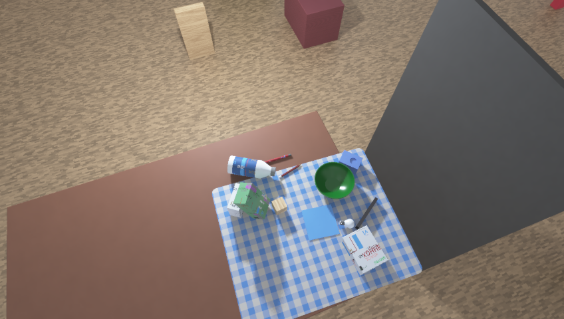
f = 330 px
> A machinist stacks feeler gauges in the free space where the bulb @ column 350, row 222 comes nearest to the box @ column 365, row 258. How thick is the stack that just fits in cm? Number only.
1.6
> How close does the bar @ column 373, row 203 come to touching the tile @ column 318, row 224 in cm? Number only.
5.0
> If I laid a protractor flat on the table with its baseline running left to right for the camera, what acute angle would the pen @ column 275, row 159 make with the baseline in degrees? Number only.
19
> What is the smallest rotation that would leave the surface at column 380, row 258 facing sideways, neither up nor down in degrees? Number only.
90
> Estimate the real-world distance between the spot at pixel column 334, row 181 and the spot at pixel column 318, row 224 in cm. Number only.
15.5
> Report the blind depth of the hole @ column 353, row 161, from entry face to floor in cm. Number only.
0.5
